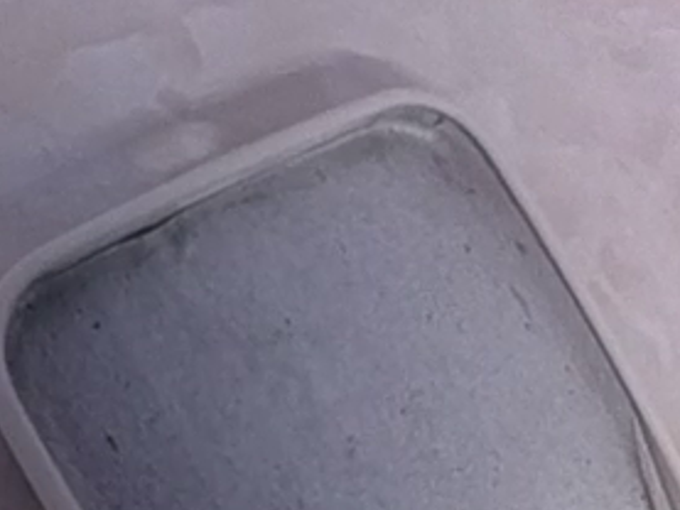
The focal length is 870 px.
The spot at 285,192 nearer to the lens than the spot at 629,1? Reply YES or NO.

YES

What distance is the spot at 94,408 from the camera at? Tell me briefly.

10.1 cm, roughly.

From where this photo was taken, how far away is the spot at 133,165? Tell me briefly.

Maybe 11.3 cm.

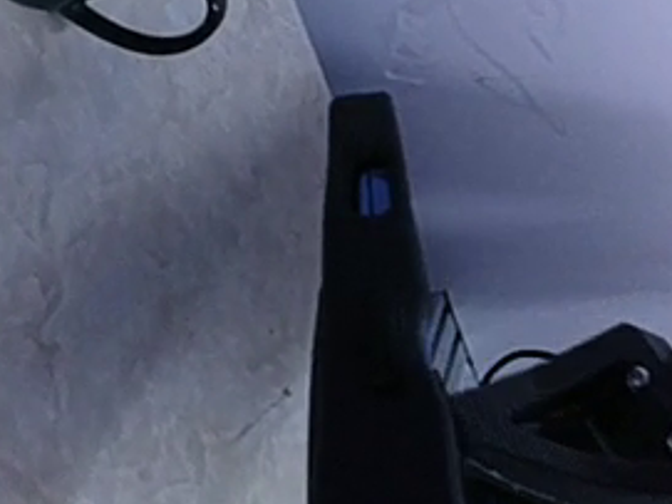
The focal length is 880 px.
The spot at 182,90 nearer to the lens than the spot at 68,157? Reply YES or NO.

NO

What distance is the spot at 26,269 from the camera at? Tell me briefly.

30.2 cm, roughly.

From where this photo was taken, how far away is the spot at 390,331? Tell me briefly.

Maybe 10.4 cm.

